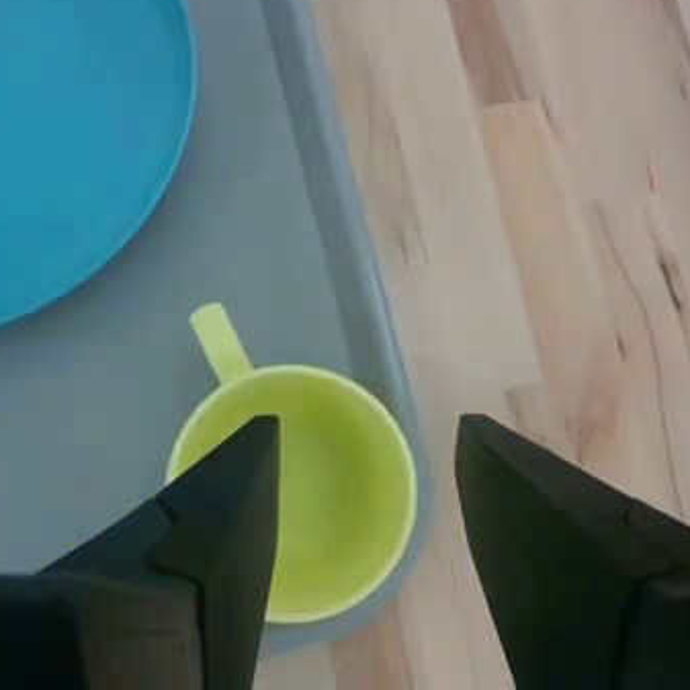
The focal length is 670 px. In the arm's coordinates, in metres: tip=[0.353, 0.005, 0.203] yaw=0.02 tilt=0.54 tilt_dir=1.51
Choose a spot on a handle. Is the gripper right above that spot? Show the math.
Handle: pixel (209, 320)
Going straight down, the gripper lands at: (308, 441)
Error right in the picture ≈ -0.039 m
Error up in the picture ≈ 0.044 m
Picture right, in the arm's axes = (cos(yaw), sin(yaw)) = (cos(0.02), sin(0.02)) = (1.000, 0.020)
Picture up, in the arm's axes = (-sin(yaw), cos(yaw)) = (-0.020, 1.000)
Move = error right · picture right + error up · picture up = -0.039 · (1.000, 0.020) + 0.044 · (-0.020, 1.000) = (-0.040, 0.043) m
New position = tip + move = (0.353, 0.005) + (-0.040, 0.043) = (0.313, 0.048) m
Length of the move = √((-0.040)² + 0.043²) = 0.059 m
Lined up (within 0.02 m)? 0.059 ≥ 0.02, so no
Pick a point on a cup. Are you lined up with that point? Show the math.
Cup: pixel (347, 455)
Going straight down, the gripper lands at: (308, 441)
Error right in the picture ≈ 0.017 m
Error up in the picture ≈ -0.006 m
Picture right, in the arm's axes = (cos(yaw), sin(yaw)) = (cos(0.02), sin(0.02)) = (1.000, 0.020)
Picture up, in the arm's axes = (-sin(yaw), cos(yaw)) = (-0.020, 1.000)
Move = error right · picture right + error up · picture up = 0.017 · (1.000, 0.020) + (-0.006) · (-0.020, 1.000) = (0.017, -0.006) m
New position = tip + move = (0.353, 0.005) + (0.017, -0.006) = (0.370, -0.001) m
Length of the move = √(0.017² + (-0.006)²) = 0.018 m
Lined up (within 0.02 m)? 0.018 < 0.02, so yes
